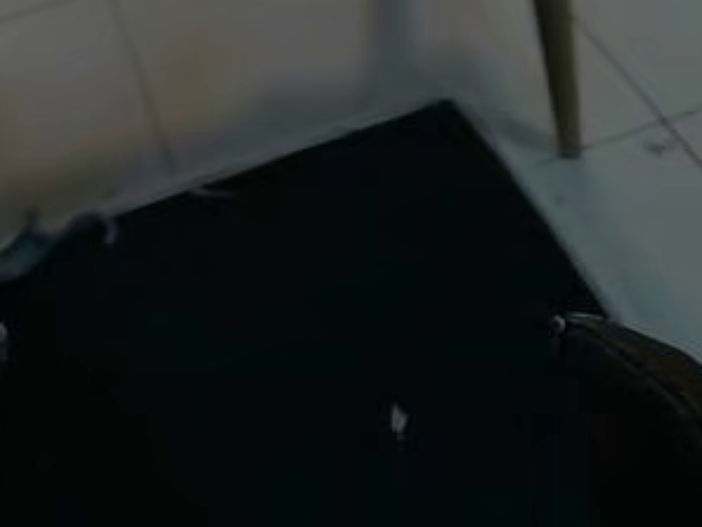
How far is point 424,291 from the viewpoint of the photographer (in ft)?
2.942

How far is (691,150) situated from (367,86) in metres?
0.325

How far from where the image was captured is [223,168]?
988mm

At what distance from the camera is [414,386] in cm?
84.7

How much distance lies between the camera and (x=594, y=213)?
94.3 centimetres

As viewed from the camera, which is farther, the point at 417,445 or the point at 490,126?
the point at 490,126

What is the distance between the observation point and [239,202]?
3.149 feet

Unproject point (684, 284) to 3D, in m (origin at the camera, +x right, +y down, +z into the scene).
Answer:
(0.291, 0.017, 0.904)

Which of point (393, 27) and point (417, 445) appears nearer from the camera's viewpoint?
point (417, 445)

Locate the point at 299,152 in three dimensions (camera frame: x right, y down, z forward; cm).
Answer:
(-5.4, -11.6, 99.4)

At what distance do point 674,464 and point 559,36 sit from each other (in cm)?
86.1

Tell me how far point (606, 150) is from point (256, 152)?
13.63 inches

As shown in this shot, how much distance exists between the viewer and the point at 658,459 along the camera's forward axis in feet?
0.289

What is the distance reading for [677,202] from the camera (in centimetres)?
94.9

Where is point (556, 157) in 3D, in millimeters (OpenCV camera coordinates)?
(199, -106, 981)

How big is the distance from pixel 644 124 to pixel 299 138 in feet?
1.124

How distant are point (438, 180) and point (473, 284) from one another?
0.403 ft

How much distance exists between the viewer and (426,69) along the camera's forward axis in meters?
1.053

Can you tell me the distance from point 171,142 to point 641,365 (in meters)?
0.953

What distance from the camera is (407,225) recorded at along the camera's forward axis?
0.939 metres
